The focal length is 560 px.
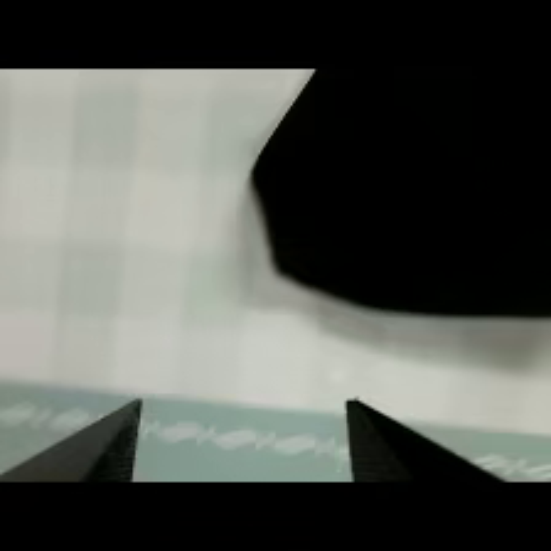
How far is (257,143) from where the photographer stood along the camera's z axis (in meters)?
0.327

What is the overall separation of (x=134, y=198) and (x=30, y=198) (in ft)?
0.217

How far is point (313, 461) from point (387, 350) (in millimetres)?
81

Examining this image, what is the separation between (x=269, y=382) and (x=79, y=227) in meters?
0.150

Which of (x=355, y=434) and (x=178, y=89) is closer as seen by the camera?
(x=355, y=434)

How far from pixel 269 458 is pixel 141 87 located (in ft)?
0.776

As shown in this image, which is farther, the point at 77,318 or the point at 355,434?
the point at 77,318

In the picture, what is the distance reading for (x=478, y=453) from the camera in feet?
1.087

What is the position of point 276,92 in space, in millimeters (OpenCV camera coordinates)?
(21, -122, 322)

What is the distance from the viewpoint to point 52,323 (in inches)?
14.04

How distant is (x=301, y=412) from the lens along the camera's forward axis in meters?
0.342

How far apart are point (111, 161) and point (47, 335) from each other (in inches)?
4.60

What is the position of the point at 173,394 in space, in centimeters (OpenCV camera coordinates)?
(-4.1, 5.6, 35.4)

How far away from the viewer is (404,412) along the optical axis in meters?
0.334

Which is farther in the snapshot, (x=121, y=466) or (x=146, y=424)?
(x=146, y=424)

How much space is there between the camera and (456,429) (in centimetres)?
33.1

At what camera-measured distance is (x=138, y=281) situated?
0.346 metres

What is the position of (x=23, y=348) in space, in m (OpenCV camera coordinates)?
(-0.138, 0.027, 0.361)

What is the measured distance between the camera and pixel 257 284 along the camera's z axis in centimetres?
33.7

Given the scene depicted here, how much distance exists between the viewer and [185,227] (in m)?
0.339

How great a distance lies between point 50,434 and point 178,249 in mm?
147
